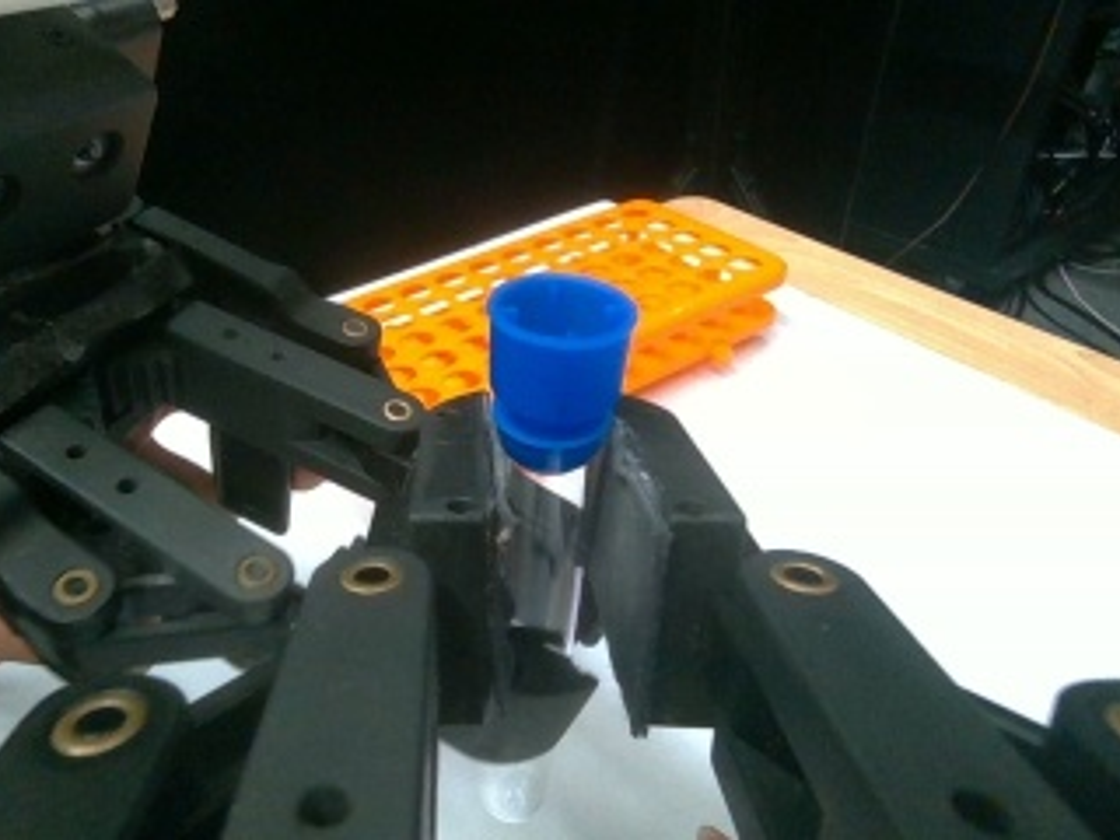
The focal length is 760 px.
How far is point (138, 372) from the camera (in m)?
0.141
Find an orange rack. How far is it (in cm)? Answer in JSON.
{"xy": [673, 274], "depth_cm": 41.0}
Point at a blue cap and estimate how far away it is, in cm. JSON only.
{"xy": [561, 369], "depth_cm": 6.6}
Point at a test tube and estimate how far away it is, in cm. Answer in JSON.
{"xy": [540, 540], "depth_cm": 8.3}
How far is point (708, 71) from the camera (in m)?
1.454
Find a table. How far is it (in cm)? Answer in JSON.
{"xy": [988, 474], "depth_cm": 33.8}
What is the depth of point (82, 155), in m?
0.125
